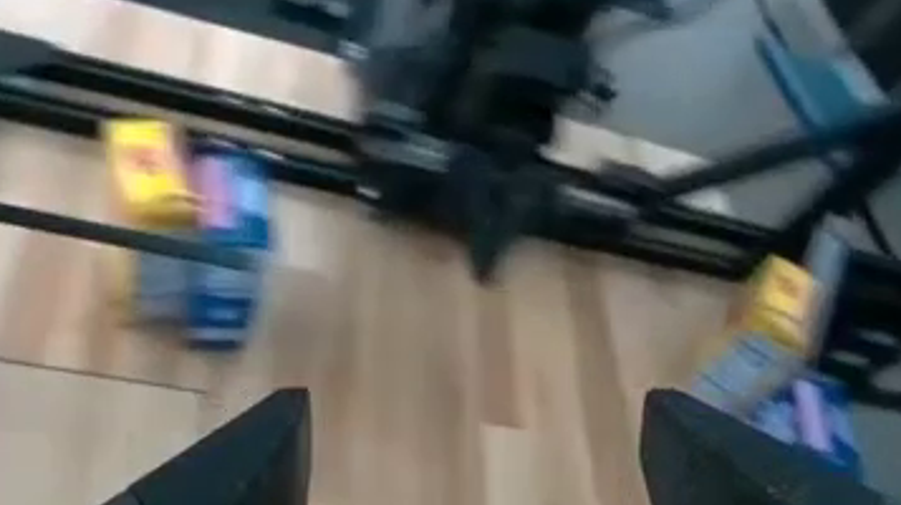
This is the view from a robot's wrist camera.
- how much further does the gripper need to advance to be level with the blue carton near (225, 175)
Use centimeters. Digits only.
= 41
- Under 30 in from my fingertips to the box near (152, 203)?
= Yep
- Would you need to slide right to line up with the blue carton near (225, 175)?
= Nope
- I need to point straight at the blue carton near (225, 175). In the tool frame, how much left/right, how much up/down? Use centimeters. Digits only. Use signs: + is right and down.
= -13, 5
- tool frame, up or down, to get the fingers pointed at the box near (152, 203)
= down
